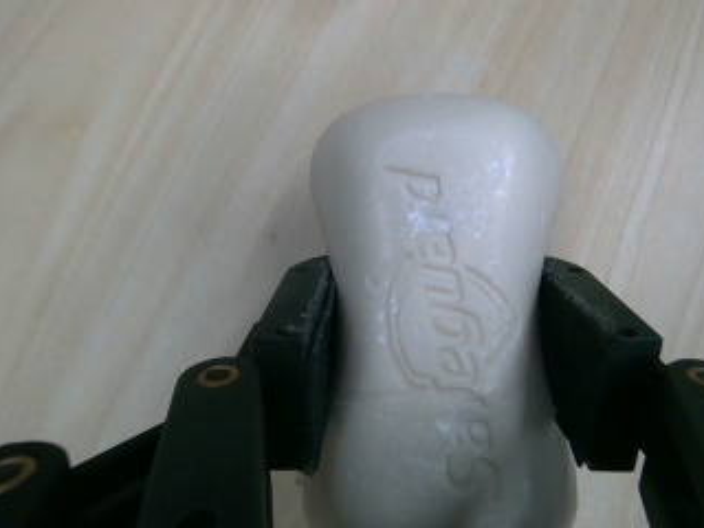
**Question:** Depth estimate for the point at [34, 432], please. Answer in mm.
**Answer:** Approx. 130 mm.

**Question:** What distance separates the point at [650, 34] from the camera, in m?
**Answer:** Approx. 0.139 m.

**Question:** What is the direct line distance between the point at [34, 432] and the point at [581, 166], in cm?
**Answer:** Approx. 16.5 cm.

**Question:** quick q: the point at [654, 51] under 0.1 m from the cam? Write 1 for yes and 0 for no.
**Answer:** 0

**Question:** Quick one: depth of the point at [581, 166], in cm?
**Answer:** Approx. 13.3 cm.

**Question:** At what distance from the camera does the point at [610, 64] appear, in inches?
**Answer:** Approx. 5.4 in.

